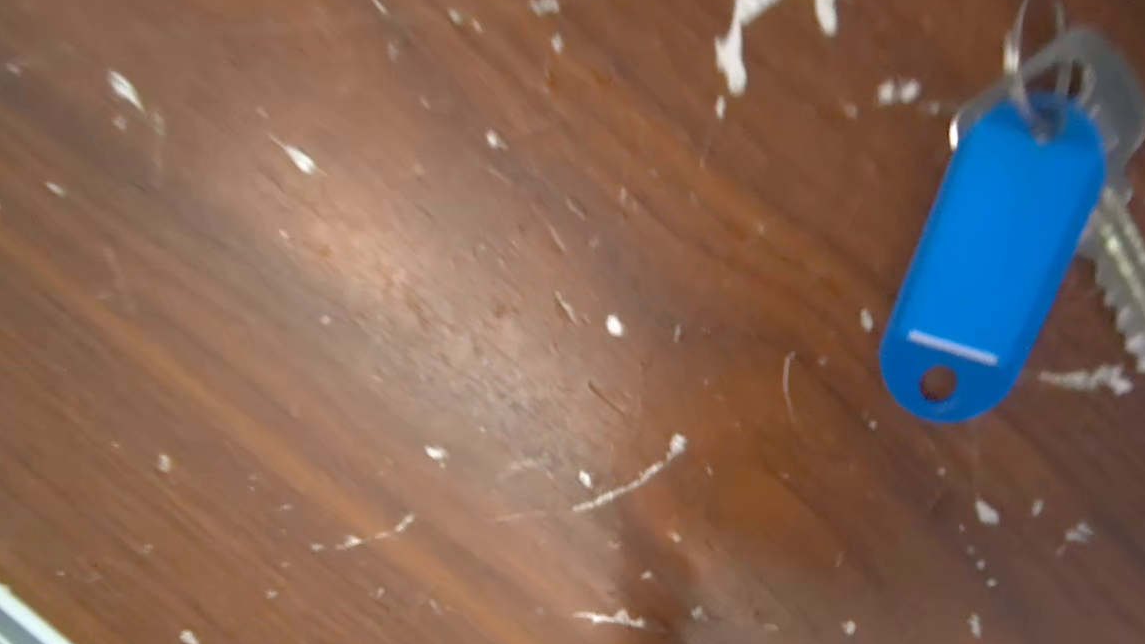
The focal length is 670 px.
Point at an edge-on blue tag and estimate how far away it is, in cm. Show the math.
Pixel: (1018, 197)
Endpoints: (924, 229), (1059, 286)
Span in pixels = sqrt((1059 - 924)^2 + (286 - 229)^2) = 147 px
Real span: about 2.3 cm
Distance = focal length * real span / span in pixels = 670 * 2.3 / 147 = 10.5 cm
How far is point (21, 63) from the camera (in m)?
0.131
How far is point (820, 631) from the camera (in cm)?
13.3
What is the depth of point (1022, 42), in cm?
10.7
